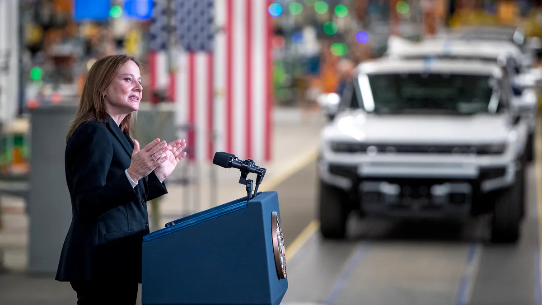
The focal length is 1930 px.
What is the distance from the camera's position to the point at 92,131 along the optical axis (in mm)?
6371

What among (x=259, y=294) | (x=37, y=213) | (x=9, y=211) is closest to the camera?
(x=259, y=294)

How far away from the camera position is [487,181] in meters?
18.0

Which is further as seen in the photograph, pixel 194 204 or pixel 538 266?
pixel 194 204

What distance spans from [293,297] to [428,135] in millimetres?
4006

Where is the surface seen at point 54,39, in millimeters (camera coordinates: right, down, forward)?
(-8218, -4311, 73437)

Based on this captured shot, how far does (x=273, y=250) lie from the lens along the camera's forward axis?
632cm

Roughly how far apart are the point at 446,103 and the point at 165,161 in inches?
534

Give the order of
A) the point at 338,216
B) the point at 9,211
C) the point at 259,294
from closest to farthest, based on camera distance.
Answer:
1. the point at 259,294
2. the point at 338,216
3. the point at 9,211

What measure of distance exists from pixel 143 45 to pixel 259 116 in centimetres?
2261

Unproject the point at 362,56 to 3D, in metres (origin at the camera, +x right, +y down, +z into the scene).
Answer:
(3.25, -3.40, 68.19)

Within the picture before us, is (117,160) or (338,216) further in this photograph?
(338,216)

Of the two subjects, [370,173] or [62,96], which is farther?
[62,96]

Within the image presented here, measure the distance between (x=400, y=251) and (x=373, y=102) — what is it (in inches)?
94.3

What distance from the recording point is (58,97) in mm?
26828

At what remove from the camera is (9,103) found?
31.5m

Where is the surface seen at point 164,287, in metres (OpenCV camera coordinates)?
(-0.35, 0.44, 6.29)

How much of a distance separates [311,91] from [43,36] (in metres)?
25.6

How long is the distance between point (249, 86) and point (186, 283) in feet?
85.0

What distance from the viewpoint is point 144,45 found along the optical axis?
54.5m

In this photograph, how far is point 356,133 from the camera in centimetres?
1836

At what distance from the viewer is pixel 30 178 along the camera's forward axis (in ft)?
51.3

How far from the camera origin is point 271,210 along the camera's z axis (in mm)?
6426
